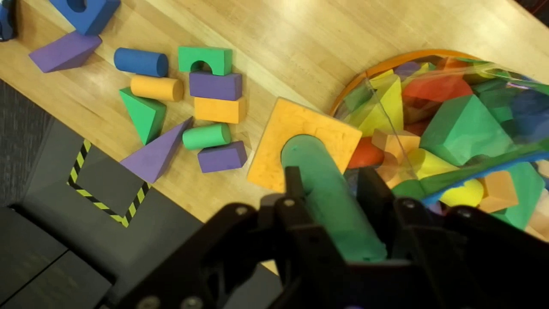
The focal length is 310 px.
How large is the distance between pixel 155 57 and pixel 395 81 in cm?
35.9

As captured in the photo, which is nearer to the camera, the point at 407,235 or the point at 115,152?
the point at 407,235

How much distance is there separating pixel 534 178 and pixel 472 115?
0.374 ft

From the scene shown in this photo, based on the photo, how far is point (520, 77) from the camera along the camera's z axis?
1.114 feet

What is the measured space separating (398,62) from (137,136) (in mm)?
468

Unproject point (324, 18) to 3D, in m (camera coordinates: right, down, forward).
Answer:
(0.072, -0.197, 0.454)

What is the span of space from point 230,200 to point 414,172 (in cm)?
38.1

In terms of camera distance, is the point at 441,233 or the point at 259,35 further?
the point at 259,35

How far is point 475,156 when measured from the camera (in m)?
0.33

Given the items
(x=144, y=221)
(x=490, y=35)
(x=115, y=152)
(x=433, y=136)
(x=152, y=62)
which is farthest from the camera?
(x=144, y=221)

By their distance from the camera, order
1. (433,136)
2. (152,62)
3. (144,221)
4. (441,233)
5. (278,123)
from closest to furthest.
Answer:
(441,233)
(278,123)
(433,136)
(152,62)
(144,221)

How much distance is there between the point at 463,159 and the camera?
322mm

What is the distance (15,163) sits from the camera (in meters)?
2.11

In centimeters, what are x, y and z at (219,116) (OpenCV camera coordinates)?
(-8.9, -6.2, 50.0)

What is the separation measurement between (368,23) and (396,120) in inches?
6.00

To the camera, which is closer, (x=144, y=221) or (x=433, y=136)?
(x=433, y=136)

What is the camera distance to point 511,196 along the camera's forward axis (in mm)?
321

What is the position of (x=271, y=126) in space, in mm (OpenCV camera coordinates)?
(-3, -23, 254)

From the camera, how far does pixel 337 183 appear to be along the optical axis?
16.4cm

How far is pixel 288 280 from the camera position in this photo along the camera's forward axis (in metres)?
0.10

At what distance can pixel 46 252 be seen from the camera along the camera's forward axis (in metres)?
2.16

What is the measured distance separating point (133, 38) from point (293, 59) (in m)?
0.27

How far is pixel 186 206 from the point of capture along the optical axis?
24.87 inches
